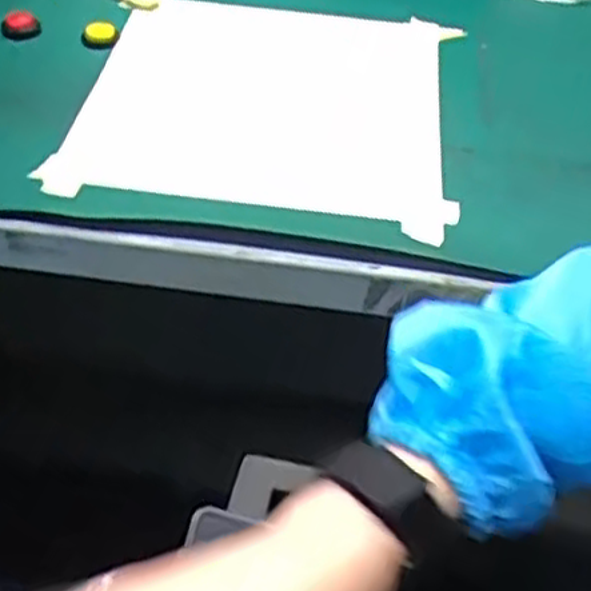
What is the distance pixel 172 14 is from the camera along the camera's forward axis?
863 millimetres

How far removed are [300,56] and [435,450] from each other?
2.071 ft

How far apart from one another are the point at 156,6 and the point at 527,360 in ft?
2.090

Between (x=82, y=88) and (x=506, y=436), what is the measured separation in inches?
18.99

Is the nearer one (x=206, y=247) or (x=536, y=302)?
(x=536, y=302)

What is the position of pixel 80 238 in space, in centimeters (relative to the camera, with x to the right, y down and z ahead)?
(-13.9, -3.7, 55.7)

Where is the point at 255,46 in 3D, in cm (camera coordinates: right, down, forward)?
(-4.1, -25.6, 88.5)

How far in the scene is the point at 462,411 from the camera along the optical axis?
331mm

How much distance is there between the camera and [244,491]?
0.483 meters

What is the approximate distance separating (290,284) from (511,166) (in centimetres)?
20.2

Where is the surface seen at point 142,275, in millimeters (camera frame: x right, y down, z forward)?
(-100, -13, 569)

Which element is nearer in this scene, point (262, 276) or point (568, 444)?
point (568, 444)

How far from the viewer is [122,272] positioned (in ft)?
1.868

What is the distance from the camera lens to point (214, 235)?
0.546 meters

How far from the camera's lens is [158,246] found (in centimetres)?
55.4

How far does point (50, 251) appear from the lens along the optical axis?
22.27 inches

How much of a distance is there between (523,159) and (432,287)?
15.5 cm

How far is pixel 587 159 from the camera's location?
25.51 inches

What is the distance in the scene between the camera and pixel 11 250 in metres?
0.566

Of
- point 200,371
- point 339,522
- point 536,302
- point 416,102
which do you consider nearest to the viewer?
point 339,522

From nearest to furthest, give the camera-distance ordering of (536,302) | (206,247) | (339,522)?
1. (339,522)
2. (536,302)
3. (206,247)

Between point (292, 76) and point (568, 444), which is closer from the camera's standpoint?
point (568, 444)

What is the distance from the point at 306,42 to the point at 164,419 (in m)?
0.676
